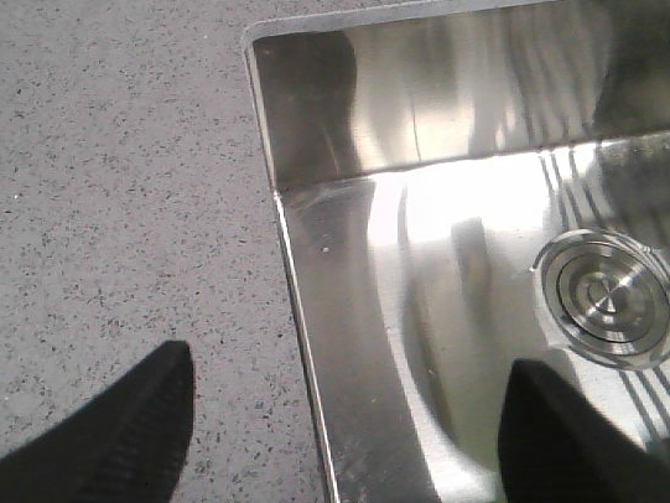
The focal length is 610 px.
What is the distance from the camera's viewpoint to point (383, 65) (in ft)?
1.56

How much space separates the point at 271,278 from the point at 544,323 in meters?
0.33

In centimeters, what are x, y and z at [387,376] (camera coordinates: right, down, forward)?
(4.4, 10.6, 52.9)

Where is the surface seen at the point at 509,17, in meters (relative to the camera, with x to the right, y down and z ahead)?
(0.136, -0.181, 0.468)

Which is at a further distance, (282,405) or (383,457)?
(383,457)

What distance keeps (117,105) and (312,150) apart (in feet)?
0.71

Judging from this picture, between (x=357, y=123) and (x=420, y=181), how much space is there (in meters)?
0.11

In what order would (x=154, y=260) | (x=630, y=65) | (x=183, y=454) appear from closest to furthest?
(x=183, y=454) → (x=154, y=260) → (x=630, y=65)

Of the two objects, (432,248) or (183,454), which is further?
(432,248)

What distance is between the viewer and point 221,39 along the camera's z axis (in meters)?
0.41

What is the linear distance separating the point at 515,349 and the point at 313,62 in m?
0.30

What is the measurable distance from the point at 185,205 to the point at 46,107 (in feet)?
0.39

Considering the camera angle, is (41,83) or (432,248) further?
(432,248)

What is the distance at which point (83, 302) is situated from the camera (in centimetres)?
31.8

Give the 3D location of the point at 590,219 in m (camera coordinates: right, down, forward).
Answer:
(0.249, -0.031, 0.605)

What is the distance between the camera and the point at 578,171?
0.63m

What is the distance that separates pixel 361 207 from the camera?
597 mm

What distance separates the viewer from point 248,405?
302mm

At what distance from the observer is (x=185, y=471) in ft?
0.95

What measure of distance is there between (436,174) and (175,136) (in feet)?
1.05

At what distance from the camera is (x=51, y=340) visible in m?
0.31

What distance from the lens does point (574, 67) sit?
541 mm

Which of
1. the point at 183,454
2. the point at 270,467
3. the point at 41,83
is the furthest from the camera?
the point at 41,83
